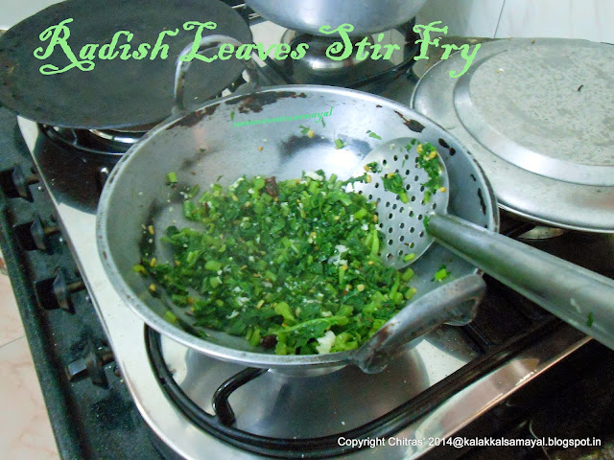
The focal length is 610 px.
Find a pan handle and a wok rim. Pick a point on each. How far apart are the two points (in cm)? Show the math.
Pan handle: at (421, 320), depth ≈ 35.8 cm
Wok rim: at (197, 340), depth ≈ 38.3 cm
Gap in the image plane ≈ 13.6 cm
Depth gap = 38.3 − 35.8 = 2.5 cm
Straight-line distance = √(gap in the image plane² + depth gap²) = √(13.6² + 2.5²) = 13.8 cm
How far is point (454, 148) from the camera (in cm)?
48.7
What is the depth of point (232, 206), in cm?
54.8
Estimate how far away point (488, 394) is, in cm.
44.4
